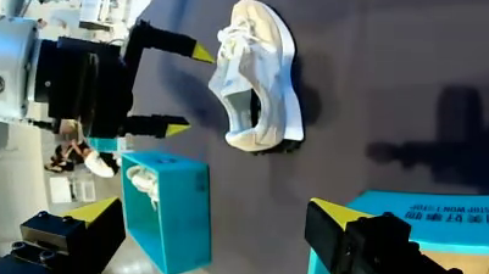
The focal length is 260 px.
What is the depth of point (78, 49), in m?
0.21
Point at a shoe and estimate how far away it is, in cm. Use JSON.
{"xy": [257, 51], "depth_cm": 40.3}
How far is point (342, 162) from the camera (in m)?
0.35
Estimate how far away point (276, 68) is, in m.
0.41
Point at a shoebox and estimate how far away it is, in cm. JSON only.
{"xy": [171, 230], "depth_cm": 57.2}
